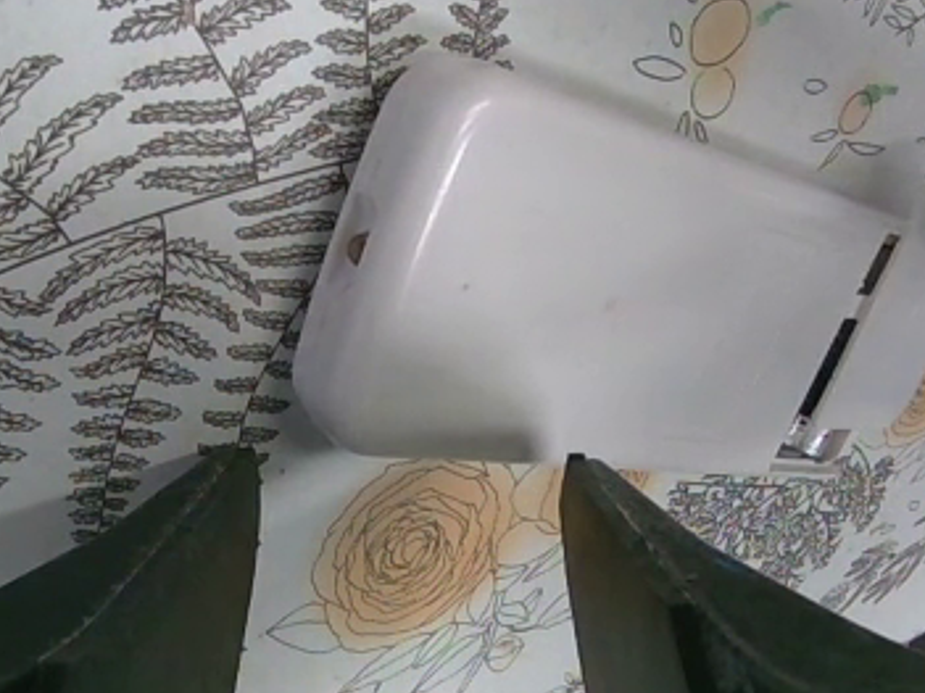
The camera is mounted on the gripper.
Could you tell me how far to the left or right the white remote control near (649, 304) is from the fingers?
My estimate is 36 mm to the right.

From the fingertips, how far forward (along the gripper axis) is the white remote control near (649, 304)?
Around 23 mm to go.

